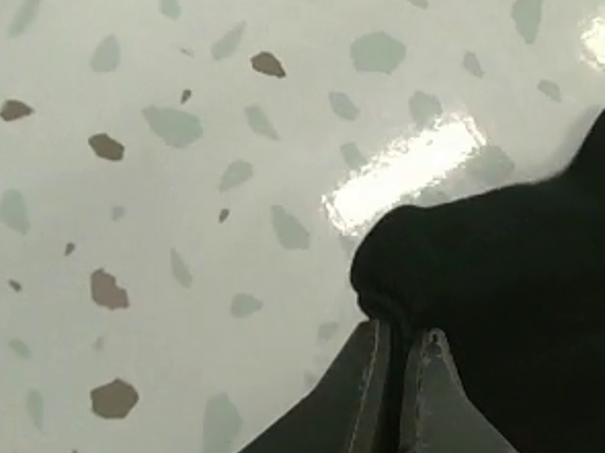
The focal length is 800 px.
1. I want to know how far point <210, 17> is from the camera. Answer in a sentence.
The z-distance from the camera to point <210, 17> is 272 mm.
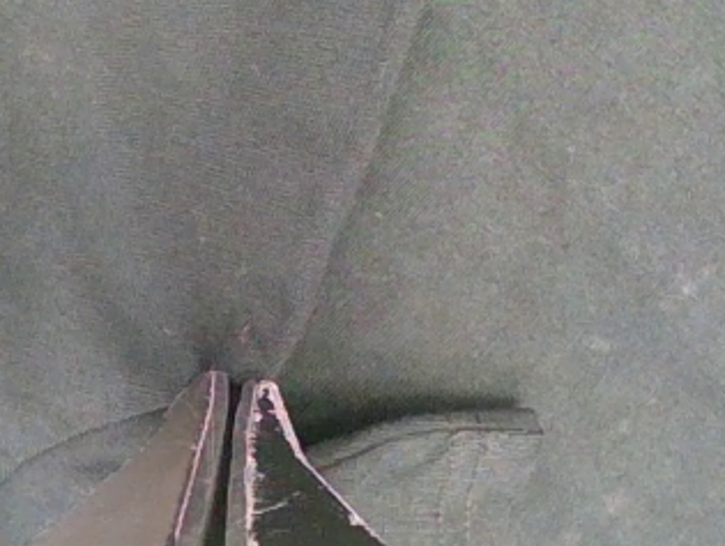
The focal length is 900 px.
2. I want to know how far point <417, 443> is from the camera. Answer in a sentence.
The z-distance from the camera to point <417, 443> is 179 mm.
